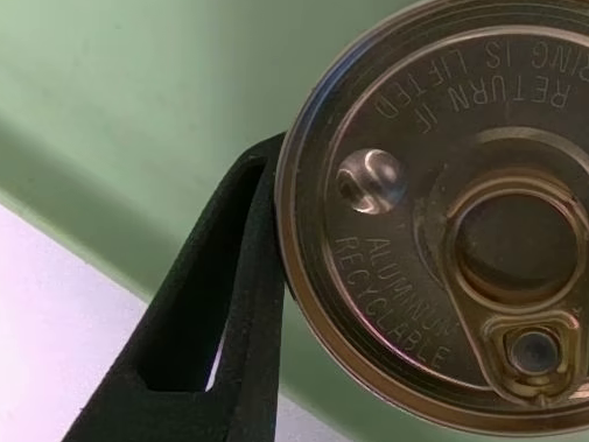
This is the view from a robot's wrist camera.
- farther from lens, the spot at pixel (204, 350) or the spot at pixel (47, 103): spot at pixel (47, 103)
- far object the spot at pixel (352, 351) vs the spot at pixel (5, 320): spot at pixel (5, 320)
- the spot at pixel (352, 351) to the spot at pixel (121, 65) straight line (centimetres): 7.3
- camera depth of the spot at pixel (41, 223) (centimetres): 15.0
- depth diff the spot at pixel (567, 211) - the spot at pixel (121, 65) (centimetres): -5.3
